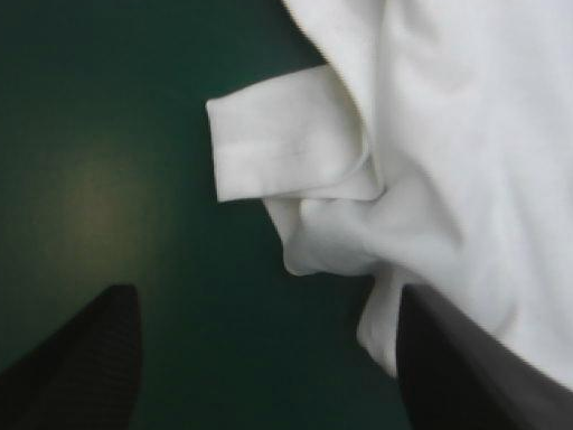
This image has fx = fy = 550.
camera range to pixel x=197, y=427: 217 mm
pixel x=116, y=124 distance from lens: 205 mm
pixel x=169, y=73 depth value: 202 mm
